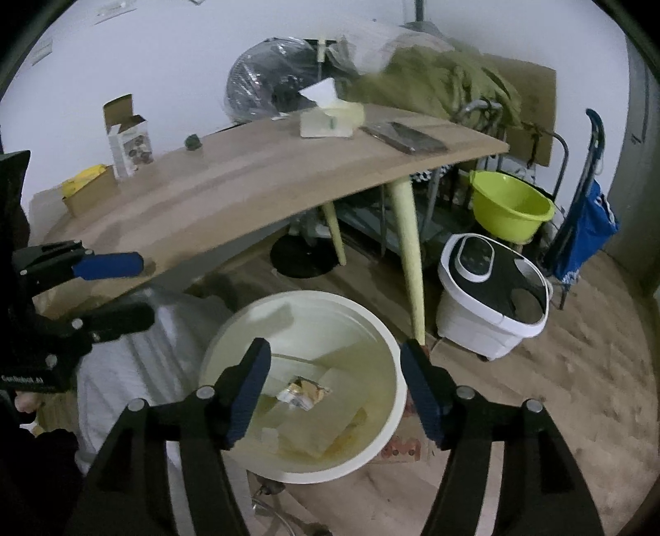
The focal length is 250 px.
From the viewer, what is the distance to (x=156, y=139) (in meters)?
0.71

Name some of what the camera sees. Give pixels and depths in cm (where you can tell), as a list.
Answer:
- blue trolley [586,223]
- white foot bath [491,297]: 64.1 cm
- foil wrapper [303,390]: 32.2 cm
- green basin [510,206]

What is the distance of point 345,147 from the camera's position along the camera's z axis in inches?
14.48

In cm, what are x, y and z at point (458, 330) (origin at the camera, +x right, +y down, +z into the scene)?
(44.1, 20.1, 80.8)

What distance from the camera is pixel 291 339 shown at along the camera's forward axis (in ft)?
1.25

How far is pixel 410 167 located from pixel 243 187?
8.89 inches

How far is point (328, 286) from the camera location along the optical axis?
3.867 feet

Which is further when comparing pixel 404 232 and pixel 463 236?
pixel 463 236

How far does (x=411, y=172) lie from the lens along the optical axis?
0.32 metres

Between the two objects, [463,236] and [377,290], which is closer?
[463,236]

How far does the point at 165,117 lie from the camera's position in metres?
0.69

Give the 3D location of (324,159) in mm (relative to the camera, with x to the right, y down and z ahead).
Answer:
(-14, -164, 335)

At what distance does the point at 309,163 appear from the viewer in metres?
0.33

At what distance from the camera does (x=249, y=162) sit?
1.188 feet

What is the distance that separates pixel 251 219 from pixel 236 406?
20.7cm

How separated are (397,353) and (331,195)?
0.20 meters

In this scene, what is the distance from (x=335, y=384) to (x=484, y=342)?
67.8 cm

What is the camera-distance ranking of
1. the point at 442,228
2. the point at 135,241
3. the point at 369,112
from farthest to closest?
the point at 442,228 → the point at 369,112 → the point at 135,241
